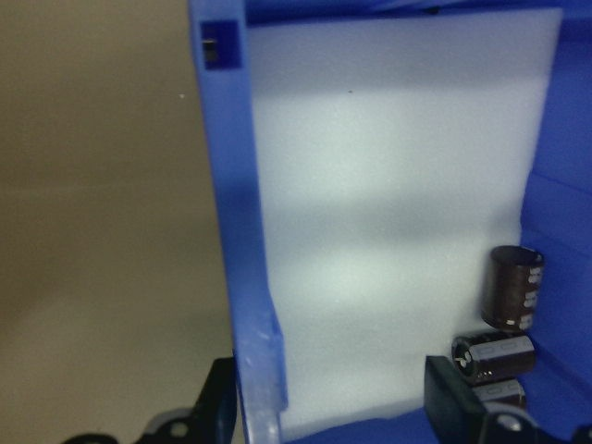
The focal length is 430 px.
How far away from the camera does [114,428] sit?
0.26 m

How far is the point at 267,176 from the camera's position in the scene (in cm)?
21.9

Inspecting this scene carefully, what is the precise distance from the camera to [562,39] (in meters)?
0.23

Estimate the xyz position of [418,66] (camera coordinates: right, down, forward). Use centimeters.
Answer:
(6.1, -7.9, 21.8)

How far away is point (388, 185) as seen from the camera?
0.768 ft

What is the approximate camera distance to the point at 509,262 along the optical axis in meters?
0.25

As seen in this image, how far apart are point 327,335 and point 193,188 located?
121 millimetres

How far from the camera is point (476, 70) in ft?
0.74

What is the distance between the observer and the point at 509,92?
9.24 inches

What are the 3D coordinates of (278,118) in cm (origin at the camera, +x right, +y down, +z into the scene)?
(-1.0, -5.0, 21.1)

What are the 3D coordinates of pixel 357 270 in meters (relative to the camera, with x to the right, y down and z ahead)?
(0.034, 0.029, 0.250)

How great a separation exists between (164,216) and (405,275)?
14.5 cm

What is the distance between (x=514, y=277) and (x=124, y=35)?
0.24 meters

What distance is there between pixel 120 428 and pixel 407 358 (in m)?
0.18

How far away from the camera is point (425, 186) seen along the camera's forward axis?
24.3cm

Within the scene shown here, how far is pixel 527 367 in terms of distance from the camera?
26.7 centimetres

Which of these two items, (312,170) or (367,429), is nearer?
(312,170)

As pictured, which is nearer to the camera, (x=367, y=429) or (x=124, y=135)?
(x=124, y=135)

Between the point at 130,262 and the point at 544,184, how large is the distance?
0.772 ft

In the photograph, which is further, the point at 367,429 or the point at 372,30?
the point at 367,429

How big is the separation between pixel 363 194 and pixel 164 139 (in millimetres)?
107
